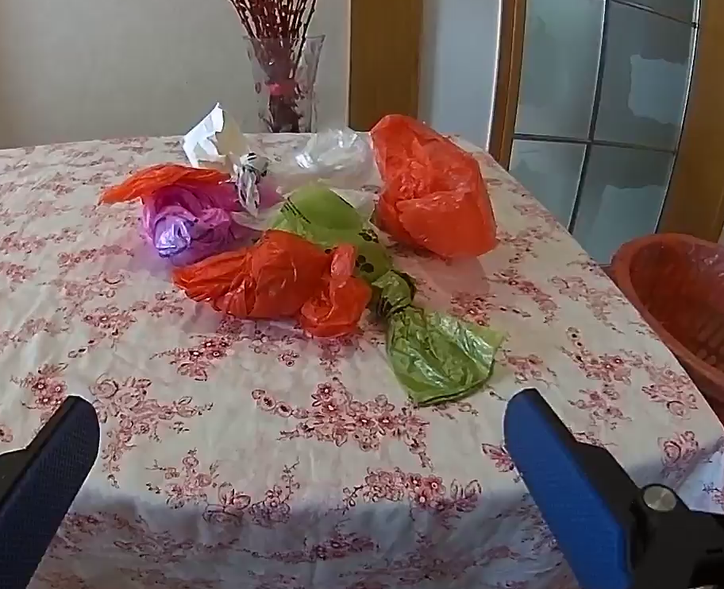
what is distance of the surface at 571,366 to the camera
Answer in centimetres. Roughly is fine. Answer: about 30 cm
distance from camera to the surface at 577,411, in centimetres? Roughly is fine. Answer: about 27 cm
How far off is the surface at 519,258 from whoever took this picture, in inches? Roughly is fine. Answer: about 16 in
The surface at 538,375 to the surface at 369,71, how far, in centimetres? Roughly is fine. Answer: about 92 cm
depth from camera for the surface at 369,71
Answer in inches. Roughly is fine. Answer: about 40 in
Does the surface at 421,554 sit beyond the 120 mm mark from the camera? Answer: yes
